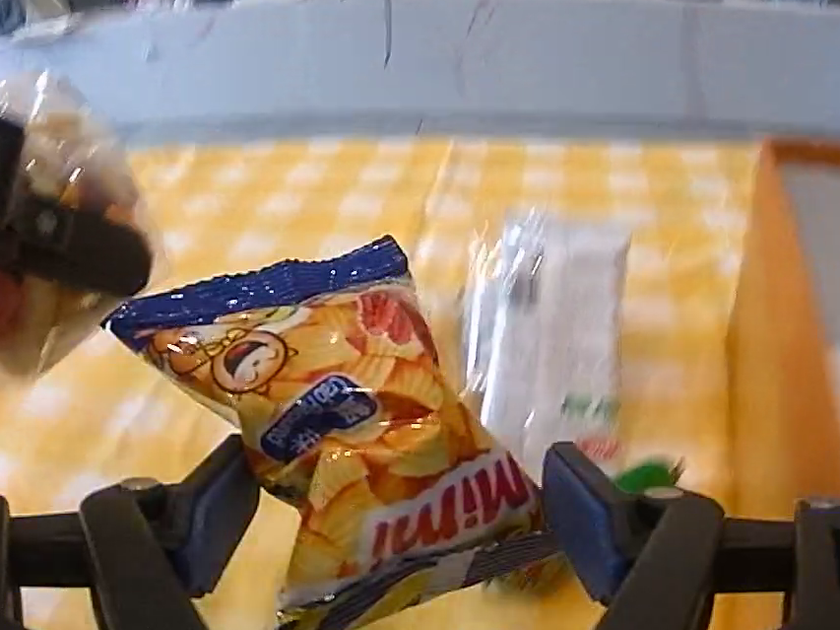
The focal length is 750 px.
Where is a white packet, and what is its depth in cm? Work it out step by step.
Position in the image: (552, 305)
Edge pixels: (458, 340), (618, 352)
Apparent span = √((618 - 458)² + (352 - 340)²) = 160 px
Physical span ≈ 7.2 cm
Distance from the camera = focal length × physical span / apparent span = 750 × 7.2 / 160 = 33.8 cm
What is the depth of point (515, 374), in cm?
31.7
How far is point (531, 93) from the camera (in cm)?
176.9
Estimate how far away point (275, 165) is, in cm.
59.2
